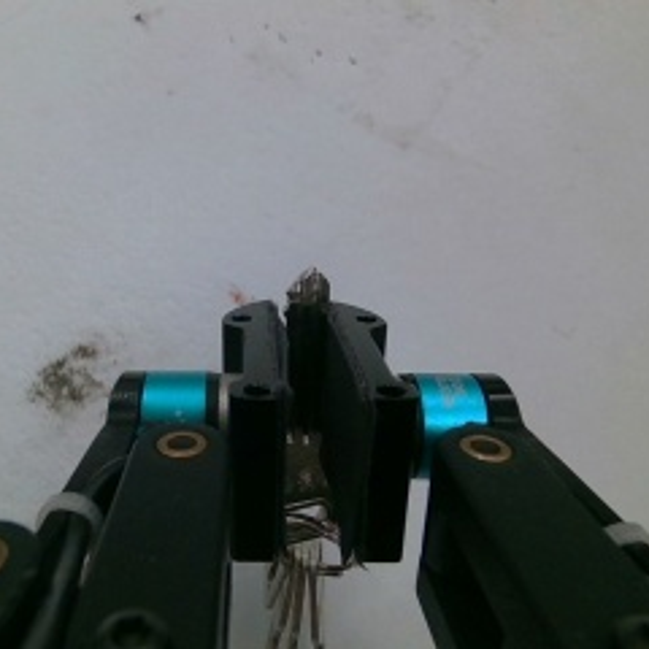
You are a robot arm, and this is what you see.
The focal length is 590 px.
Teleop here, how wide is the dark stain at (66, 388) so I can set the jaws?
Probably around 2 centimeters.
